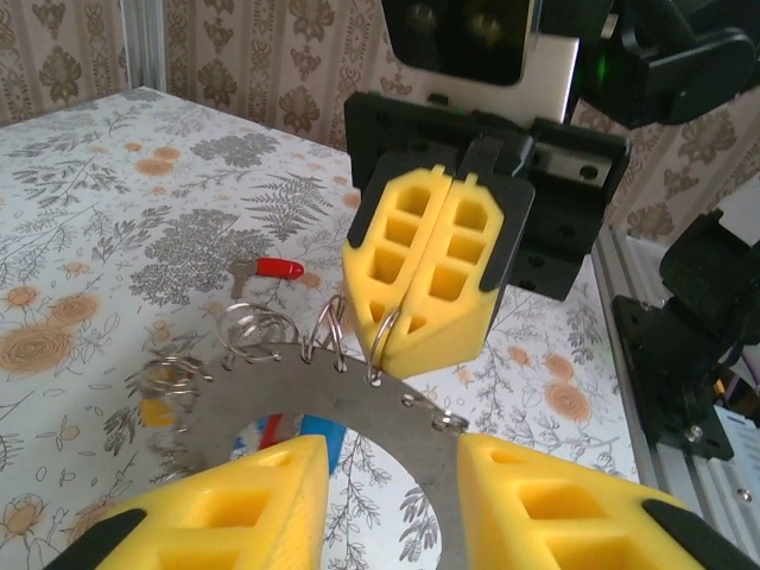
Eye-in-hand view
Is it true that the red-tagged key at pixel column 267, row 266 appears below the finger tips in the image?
No.
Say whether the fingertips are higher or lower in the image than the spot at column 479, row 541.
Higher.
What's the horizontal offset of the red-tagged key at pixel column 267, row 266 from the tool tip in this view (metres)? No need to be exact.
Left by 0.11 metres.
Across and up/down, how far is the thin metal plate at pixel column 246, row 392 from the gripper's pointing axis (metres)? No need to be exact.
Left by 0.05 metres / down by 0.03 metres.
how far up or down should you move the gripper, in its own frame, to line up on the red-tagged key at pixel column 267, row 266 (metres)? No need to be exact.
Down by 0.10 metres.
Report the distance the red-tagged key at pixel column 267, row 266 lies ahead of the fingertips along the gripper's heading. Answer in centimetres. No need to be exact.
32 centimetres.
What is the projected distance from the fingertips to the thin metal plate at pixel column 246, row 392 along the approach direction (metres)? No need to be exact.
0.05 metres.
